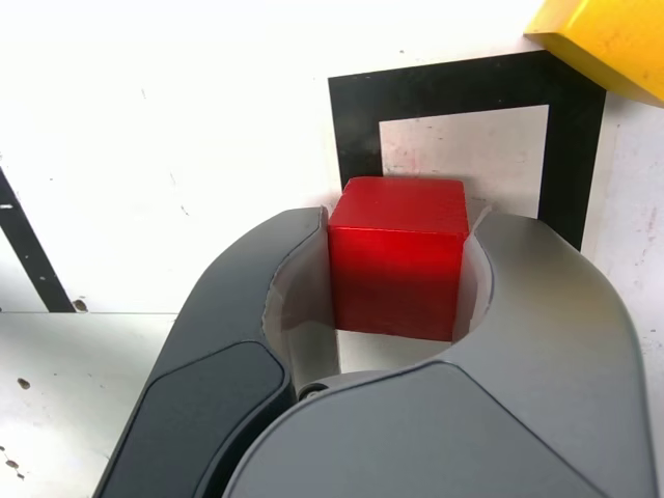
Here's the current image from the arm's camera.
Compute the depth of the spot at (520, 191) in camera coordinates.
16.2 centimetres
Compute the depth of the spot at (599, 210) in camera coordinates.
15.9 centimetres
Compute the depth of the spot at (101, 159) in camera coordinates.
18.8 centimetres
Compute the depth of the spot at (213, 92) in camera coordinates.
16.5 centimetres
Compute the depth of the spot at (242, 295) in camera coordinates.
8.7 centimetres
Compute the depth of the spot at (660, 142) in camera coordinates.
14.5 centimetres
